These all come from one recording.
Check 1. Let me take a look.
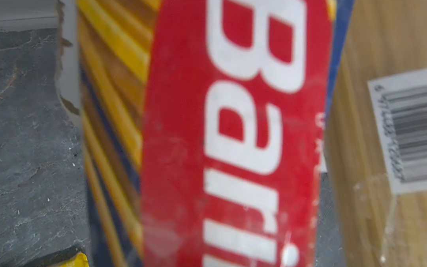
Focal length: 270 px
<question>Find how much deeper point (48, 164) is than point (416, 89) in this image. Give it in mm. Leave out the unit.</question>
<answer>291</answer>
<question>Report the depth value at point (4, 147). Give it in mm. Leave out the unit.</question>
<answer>376</answer>
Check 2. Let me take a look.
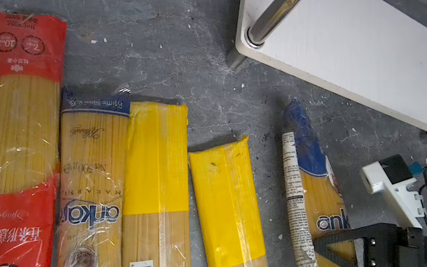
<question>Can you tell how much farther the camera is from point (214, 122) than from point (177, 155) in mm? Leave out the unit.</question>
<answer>60</answer>
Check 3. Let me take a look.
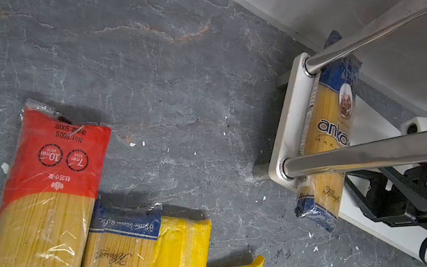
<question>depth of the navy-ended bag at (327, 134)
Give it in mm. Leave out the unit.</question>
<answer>362</answer>
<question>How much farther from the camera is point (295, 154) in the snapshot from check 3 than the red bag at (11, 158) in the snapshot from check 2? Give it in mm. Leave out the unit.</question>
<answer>122</answer>
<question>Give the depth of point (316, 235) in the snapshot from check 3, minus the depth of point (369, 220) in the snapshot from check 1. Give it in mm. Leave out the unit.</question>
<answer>355</answer>
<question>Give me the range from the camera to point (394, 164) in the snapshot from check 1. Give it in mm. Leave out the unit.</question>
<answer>95</answer>
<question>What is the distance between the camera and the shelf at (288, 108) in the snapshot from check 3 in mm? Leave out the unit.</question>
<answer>389</answer>
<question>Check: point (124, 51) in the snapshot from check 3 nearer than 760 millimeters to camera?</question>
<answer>yes</answer>
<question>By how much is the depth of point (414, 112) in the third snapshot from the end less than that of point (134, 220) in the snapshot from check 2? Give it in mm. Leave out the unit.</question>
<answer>187</answer>
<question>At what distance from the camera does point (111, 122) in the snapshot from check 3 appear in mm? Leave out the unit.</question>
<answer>322</answer>
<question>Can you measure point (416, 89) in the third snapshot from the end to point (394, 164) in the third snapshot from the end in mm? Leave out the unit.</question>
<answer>26</answer>
